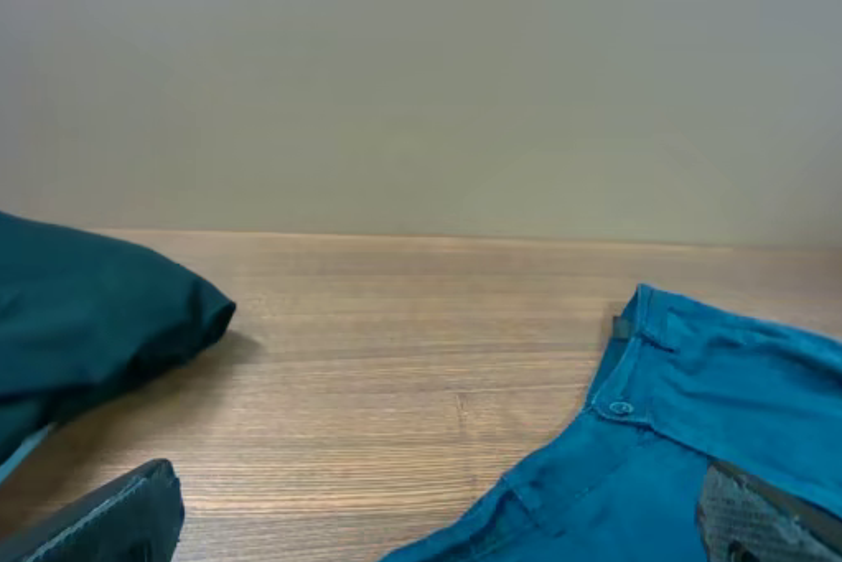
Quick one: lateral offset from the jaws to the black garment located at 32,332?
It's 233 mm to the left.
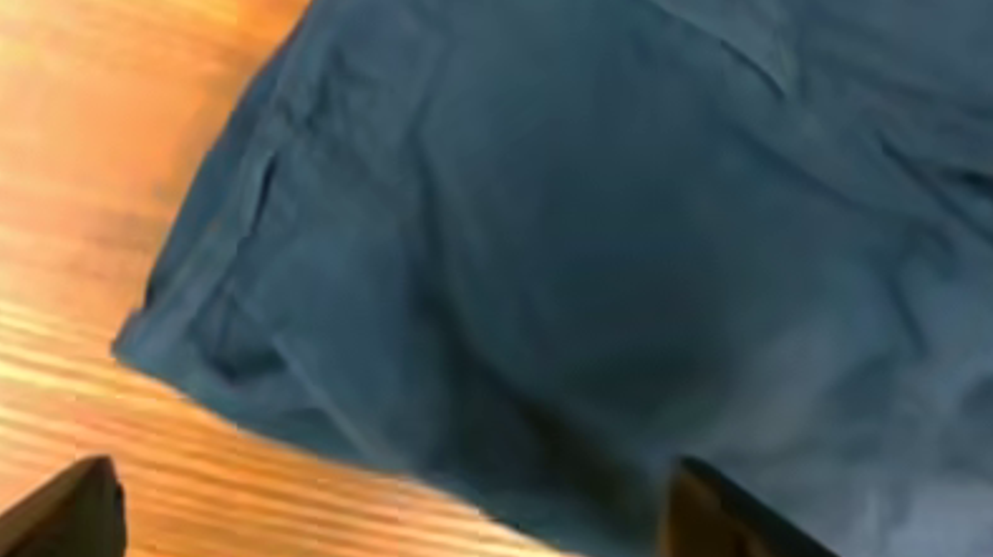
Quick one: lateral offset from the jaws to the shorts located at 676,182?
It's 113 mm to the right.
